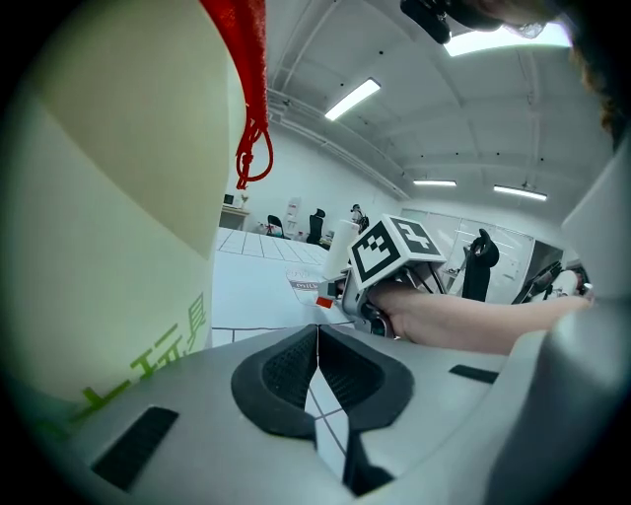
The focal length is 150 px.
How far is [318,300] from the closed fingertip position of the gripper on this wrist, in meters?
0.18

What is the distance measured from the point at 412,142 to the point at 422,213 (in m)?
2.40

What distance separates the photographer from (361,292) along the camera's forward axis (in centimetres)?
15.2

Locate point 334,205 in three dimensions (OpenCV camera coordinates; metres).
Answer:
(0.511, -1.320, 4.123)

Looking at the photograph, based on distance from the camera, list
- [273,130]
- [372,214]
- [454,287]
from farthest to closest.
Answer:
1. [372,214]
2. [454,287]
3. [273,130]

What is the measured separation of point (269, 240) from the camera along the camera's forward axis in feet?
2.39

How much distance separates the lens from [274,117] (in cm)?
249.0

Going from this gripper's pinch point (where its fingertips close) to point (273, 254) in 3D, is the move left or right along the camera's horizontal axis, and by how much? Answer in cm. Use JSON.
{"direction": "left", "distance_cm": 15.9}

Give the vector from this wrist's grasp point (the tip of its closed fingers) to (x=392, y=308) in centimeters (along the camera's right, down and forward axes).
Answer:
(7.5, 0.8, 3.7)

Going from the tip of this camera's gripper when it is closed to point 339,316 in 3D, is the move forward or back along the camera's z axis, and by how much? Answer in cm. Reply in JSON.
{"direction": "forward", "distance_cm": 15.0}

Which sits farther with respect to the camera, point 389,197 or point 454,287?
point 389,197

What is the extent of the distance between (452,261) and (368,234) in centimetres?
508.5

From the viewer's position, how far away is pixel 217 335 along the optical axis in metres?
0.14

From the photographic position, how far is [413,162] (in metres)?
3.83

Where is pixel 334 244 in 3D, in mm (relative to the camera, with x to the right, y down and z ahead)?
(50, -22, 410)

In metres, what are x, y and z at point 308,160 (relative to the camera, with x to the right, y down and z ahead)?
(-0.220, -2.338, 3.451)

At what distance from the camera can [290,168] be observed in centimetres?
332.2

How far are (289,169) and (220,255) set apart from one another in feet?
11.85

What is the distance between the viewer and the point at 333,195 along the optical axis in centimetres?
402.5

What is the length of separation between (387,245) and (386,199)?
5.77m

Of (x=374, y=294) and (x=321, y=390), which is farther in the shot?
(x=374, y=294)

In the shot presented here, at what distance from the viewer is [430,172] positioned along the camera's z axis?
3.81 meters

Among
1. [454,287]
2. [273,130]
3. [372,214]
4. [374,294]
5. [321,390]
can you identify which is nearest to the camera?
[321,390]

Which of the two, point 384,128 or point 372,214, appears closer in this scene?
point 384,128

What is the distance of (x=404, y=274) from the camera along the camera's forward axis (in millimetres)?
173

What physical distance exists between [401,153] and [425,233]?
526.7cm

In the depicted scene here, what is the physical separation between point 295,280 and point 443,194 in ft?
18.99
